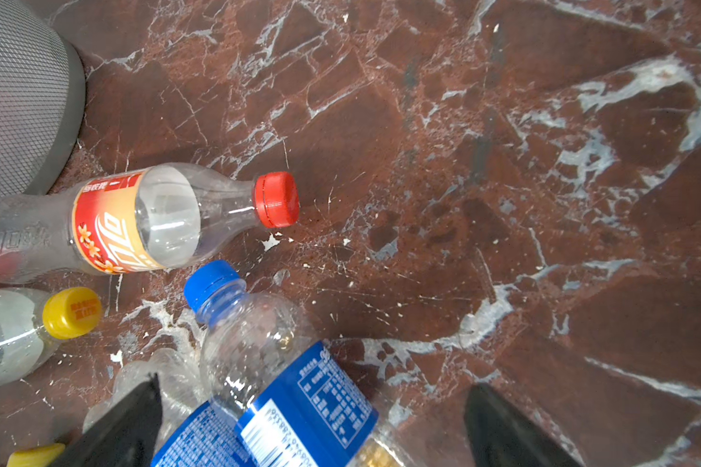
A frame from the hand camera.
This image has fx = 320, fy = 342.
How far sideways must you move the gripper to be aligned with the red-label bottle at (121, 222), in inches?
4.0 in to the left, approximately.
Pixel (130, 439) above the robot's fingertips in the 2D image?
No.
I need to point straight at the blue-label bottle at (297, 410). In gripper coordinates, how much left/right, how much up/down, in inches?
Go 0.1 in to the left and 1.6 in down.
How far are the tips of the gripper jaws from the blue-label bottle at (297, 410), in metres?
Roughly 0.048 m.
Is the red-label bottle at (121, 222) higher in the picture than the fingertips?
Yes.
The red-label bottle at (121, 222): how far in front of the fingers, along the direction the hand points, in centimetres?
Roughly 9.9 cm ahead of the tips.
